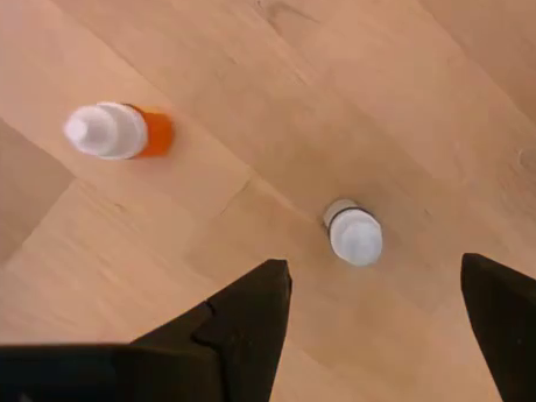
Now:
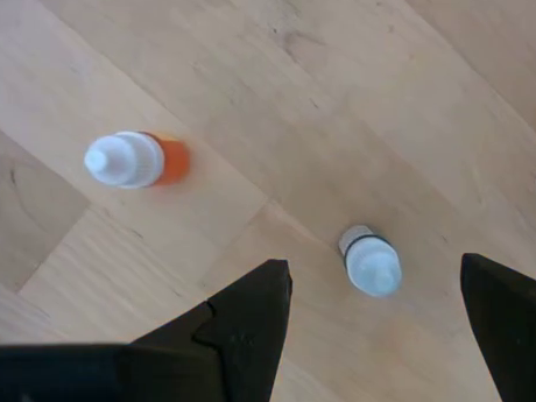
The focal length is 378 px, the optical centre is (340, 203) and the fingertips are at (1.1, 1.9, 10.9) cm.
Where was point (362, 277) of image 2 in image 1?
[345, 248]
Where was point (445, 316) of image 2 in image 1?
[428, 287]
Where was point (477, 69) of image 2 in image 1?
[462, 44]
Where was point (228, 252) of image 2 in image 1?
[213, 225]
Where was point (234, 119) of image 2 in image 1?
[218, 92]
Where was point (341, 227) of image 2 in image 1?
[326, 201]
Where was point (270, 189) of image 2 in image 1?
[255, 163]
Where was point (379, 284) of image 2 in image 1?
[361, 255]
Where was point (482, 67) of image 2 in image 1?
[467, 42]
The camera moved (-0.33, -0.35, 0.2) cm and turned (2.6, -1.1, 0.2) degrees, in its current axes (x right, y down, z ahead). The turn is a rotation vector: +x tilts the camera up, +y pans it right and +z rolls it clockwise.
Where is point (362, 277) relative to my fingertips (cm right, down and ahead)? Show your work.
Same point in image 1: (345, 248)
Lens distortion: small
Without the rotation = (345, 248) rotated by (-2.6, 1.1, -0.2) degrees = (353, 265)
Disparity in y = 265 - 277 = -12 px
Pixels from centre = 265 - 203 = 62 px
Depth = (focal length × move down - pixels from centre × move ahead) / disparity = (378 × (-0.35) - 62 × 0.2) / (-12) = (-132.3 - 12.4) / (-12) = -144.7 / (-12) = 12.1 cm
Right of the camera = (x - centre x) × depth / focal length = (362 - 340) × 12.1 / 378 = 0.7 cm
Down from the camera = (y - centre y) × depth / focal length = (277 - 203) × 12.1 / 378 = 2.4 cm
From the fingertips = (right, down, depth) - fingertips = (0.7, 2.4, 12.1) - (1.1, 1.9, 10.9) = (-0.4, 0.5, 1.2) cm
Would the fingertips close on that exact spot? maybe
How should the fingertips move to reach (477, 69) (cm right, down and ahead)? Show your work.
Same point in image 1: (462, 44)
Lens distortion: small, but the point shifts too little to triangulate reliably
Estimated depth ≈ 15.1 cm
Right of the camera = (x - centre x) × depth / focal length = (477 - 340) × 15.1 / 378 = 5.5 cm
Down from the camera = (y - centre y) × depth / focal length = (69 - 203) × 15.1 / 378 = -5.4 cm
From the fingertips = (right, down, depth) - fingertips = (5.5, -5.4, 15.1) - (1.1, 1.9, 10.9) = (4.4, -7.3, 4.2) cm
Would the fingertips close on that exact spot? no
